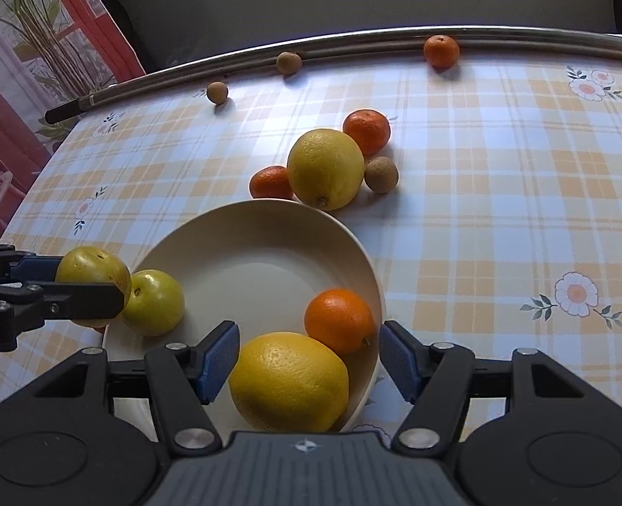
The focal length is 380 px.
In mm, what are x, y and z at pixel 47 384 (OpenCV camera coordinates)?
(-58, 30, 66)

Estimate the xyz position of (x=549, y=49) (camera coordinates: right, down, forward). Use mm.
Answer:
(261, -216, 312)

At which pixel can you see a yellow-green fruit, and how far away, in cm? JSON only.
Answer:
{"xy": [91, 273], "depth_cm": 17.9}

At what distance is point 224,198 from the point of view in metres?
0.323

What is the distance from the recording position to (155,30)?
140.7 centimetres

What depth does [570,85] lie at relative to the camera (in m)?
0.281

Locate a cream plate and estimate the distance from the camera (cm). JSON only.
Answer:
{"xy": [258, 255], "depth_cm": 27.4}

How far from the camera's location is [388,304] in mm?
229

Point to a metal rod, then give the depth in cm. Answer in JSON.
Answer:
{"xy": [488, 37], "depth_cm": 33.1}

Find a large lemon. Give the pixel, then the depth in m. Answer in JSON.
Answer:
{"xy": [325, 169], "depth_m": 0.245}

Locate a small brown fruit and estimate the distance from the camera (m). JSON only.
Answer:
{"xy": [381, 174], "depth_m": 0.260}

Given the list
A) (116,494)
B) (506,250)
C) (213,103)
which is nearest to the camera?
(116,494)

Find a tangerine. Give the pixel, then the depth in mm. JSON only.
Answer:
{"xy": [441, 50], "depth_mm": 326}

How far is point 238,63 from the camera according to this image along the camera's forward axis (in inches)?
17.35

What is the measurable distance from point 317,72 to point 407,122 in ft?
0.483

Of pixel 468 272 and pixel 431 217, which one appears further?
pixel 431 217

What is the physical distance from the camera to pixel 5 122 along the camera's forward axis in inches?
25.36

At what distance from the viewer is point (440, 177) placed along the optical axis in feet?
0.884

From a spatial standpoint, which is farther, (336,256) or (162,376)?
(336,256)

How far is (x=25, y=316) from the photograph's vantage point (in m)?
0.129

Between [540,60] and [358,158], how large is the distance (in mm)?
256

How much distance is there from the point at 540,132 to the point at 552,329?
0.170 meters

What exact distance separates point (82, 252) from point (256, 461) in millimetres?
180
